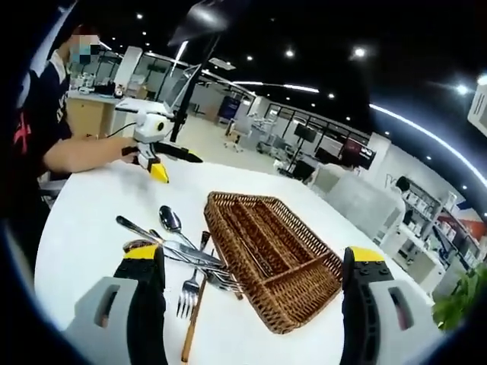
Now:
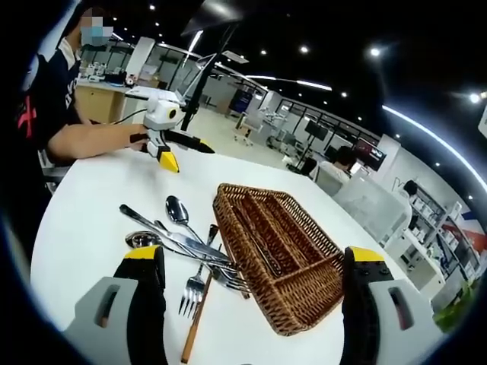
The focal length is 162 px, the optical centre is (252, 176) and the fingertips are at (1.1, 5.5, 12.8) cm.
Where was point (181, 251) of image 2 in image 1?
[176, 257]
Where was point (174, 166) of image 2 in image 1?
[164, 177]
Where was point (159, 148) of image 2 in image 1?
[149, 160]
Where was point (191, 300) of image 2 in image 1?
[187, 302]
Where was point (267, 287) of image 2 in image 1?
[258, 287]
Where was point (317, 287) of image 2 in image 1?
[310, 286]
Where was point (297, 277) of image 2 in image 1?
[288, 278]
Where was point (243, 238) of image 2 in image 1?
[233, 242]
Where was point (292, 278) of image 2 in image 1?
[283, 279]
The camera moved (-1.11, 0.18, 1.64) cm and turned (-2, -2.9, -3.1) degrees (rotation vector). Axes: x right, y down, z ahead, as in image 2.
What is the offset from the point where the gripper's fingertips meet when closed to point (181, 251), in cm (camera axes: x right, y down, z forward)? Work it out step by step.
Same point in image 1: (176, 257)
Lens distortion: too large to triangulate
Estimated depth ~ 23.2 cm
Right of the camera ~ -11.8 cm
Down from the camera ~ 12.7 cm
From the fingertips = (right, down, depth) - fingertips = (-11.8, 12.7, 23.2) - (1.1, 5.5, 12.8) = (-12.9, 7.2, 10.4) cm
Between the fingers? no
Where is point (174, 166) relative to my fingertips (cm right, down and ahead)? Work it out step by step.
Same point in image 1: (164, 177)
Lens distortion: too large to triangulate
Estimated depth ~ 27.5 cm
Right of the camera ~ -14.4 cm
Down from the camera ~ -1.8 cm
From the fingertips = (right, down, depth) - fingertips = (-14.4, -1.8, 27.5) - (1.1, 5.5, 12.8) = (-15.5, -7.3, 14.7) cm
Between the fingers? no
